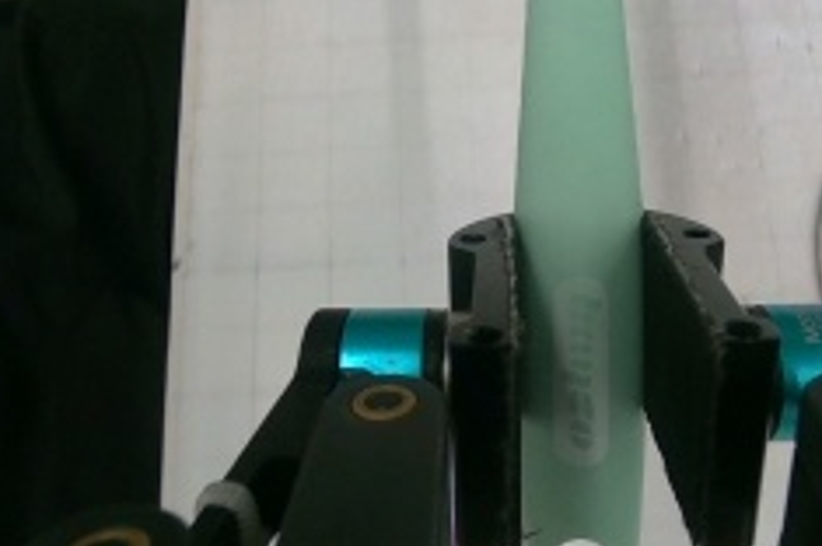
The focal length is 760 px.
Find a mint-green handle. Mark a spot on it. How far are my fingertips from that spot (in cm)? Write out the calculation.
Where the fingertips would meet: pixel (560, 295), depth ≈ 11.2 cm
Mint-green handle: pixel (578, 208), depth ≈ 10.8 cm
Forward = object depth - fingertip depth = 10.8 - 11.2 = -0.4 cm
Right of the fingertips ≈ 0.2 cm
Down from the fingertips ≈ -1.3 cm
Distance = √(forward² + right² + down²) = √((-0.4)² + 0.2² + (-1.3)²) = 1.4 cm
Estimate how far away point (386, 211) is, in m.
0.249
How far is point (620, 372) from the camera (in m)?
0.102
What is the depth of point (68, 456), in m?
0.338
